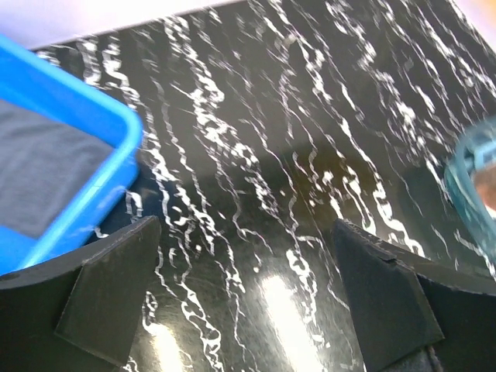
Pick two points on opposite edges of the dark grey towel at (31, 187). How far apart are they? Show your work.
Real size: about 17.3 cm
Edge pixels: (15, 230), (57, 123)
Size in the image = sqrt((57 - 15)^2 + (230 - 123)^2) = 115 px
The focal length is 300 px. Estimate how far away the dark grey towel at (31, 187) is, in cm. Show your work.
Depth = focal length * real size / size in the image = 300 * 17.3 / 115 = 45.1 cm
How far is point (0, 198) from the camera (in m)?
0.430
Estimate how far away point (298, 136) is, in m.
0.517
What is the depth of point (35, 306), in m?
0.064
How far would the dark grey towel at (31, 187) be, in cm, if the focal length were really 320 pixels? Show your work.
Depth = focal length * real size / size in the image = 320 * 17.3 / 115 = 48.1 cm
